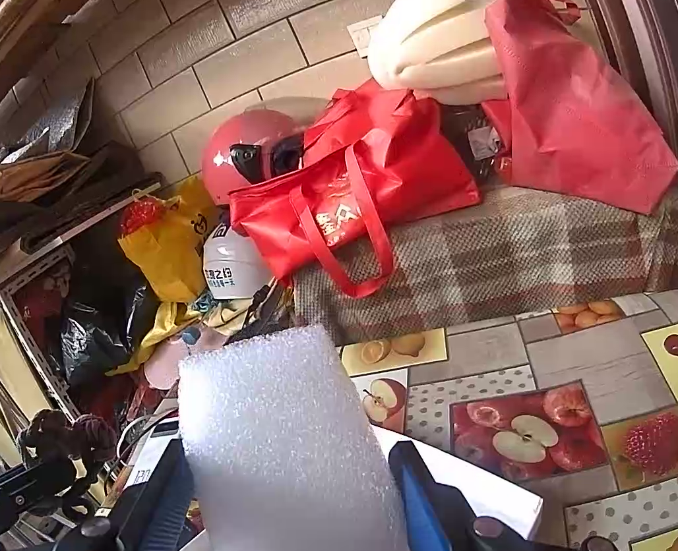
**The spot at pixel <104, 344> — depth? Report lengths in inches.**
34.9 in

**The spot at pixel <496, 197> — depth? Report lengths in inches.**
24.9 in

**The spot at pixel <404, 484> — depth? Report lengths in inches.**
3.6 in

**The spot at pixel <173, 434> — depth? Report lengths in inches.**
19.3 in

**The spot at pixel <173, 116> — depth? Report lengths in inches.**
37.9 in

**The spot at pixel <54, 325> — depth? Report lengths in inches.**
36.4 in

